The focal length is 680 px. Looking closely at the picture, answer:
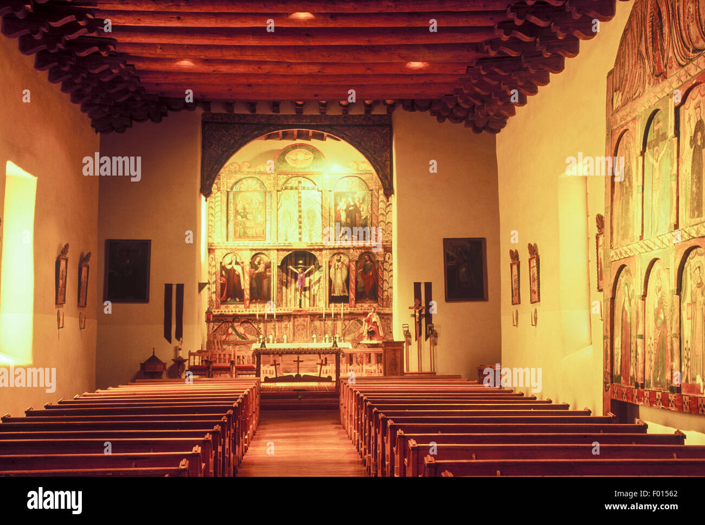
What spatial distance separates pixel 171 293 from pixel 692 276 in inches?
411

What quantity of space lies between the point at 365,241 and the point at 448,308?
413 cm

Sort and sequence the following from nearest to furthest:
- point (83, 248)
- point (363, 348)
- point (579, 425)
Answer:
point (579, 425) → point (83, 248) → point (363, 348)

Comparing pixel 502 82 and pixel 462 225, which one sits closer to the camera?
pixel 502 82

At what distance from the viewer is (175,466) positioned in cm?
386

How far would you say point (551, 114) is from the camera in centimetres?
971

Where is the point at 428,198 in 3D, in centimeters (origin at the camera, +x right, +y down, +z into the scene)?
(159, -135, 1431)

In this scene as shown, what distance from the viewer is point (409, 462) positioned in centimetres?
428

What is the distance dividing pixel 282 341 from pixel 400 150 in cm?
579

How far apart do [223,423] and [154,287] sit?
892 centimetres

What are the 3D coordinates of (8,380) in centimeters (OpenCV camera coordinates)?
(-450, 154, 895)

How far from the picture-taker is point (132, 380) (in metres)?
13.2

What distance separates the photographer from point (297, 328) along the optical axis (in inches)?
684

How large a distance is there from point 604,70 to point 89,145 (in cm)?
925

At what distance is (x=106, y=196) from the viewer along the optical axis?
45.5 ft

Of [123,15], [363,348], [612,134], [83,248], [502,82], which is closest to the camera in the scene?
[612,134]

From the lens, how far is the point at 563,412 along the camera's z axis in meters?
6.34

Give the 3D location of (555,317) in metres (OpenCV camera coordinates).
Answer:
(2.85, 0.78, 9.62)

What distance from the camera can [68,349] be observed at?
37.5ft

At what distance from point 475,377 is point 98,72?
8989 millimetres

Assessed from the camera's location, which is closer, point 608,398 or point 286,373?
point 608,398

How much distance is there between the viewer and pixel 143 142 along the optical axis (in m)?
14.1
